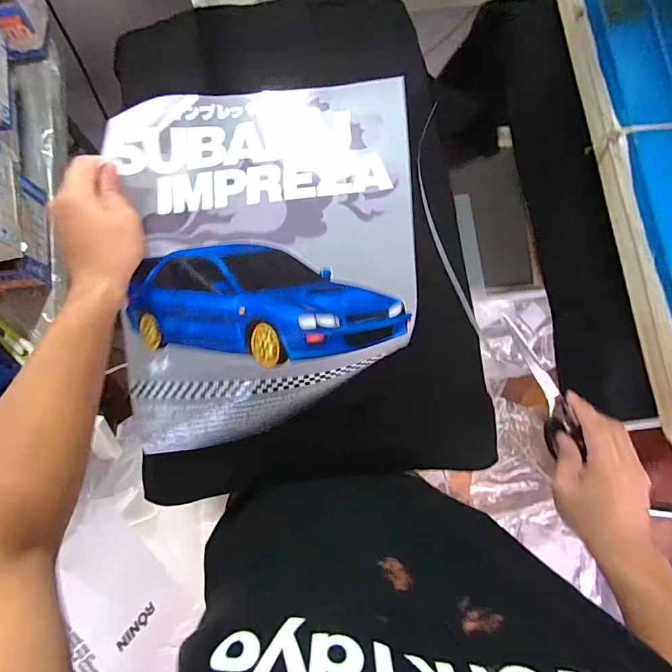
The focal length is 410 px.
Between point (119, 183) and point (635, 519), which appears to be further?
point (635, 519)

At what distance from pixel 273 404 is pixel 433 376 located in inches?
7.87

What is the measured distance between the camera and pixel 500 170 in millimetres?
651

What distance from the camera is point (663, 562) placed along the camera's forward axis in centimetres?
41.3

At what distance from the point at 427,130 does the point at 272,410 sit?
41.2 centimetres

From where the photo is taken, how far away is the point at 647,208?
437 mm

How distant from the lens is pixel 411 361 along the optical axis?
1.669 ft

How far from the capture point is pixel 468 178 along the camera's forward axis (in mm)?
670

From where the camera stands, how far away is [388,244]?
0.363 m

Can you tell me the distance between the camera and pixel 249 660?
0.212 meters

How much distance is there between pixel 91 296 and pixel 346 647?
12.12 inches

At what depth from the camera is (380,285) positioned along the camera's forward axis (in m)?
0.366

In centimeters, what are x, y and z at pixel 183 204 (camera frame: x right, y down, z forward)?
(-15.0, -12.9, 37.8)

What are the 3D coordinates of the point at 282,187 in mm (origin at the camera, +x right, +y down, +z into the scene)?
(-52, -140, 370)

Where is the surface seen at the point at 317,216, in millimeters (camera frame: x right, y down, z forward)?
(-19, -110, 365)

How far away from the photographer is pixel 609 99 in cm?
45.3

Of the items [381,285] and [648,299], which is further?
[648,299]

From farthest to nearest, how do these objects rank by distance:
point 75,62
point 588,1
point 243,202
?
point 75,62, point 588,1, point 243,202

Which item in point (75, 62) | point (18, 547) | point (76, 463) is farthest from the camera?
point (75, 62)

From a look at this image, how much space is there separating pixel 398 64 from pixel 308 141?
0.353 meters

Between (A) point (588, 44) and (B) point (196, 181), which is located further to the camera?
(A) point (588, 44)

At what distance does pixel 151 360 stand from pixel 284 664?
301 mm

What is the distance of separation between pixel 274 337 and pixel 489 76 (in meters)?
0.563
